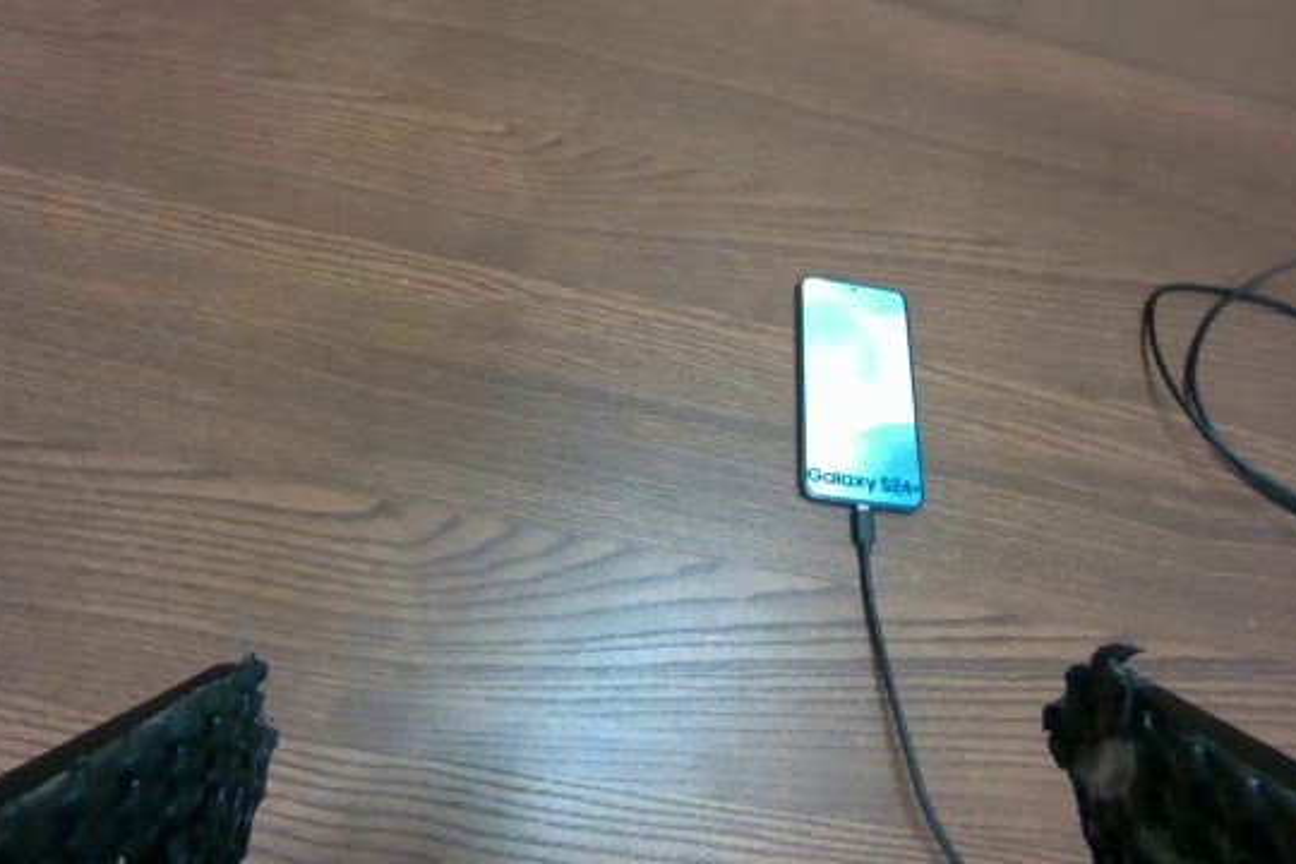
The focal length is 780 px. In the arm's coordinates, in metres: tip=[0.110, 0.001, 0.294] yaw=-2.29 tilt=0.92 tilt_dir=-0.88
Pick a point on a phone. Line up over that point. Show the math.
Phone: pixel (860, 433)
Where the gripper would land: (503, 778)
Error right in the picture ≈ 0.199 m
Error up in the picture ≈ 0.195 m
Picture right, in the arm's axes = (cos(yaw), sin(yaw)) = (cos(-2.29), sin(-2.29)) = (-0.659, -0.752)
Picture up, in the arm's axes = (-sin(yaw), cos(yaw)) = (0.752, -0.659)
Move = error right × picture right + error up × picture up = 0.199 × (-0.659, -0.752) + 0.195 × (0.752, -0.659) = (0.015, -0.278) m
Target = tip + move = (0.110, 0.001) + (0.015, -0.278) = (0.125, -0.277) m
Length of the move = √(0.015² + (-0.278)²) = 0.278 m
Lined up to begin with (within 0.02 m)? 0.278 ≥ 0.02, so no
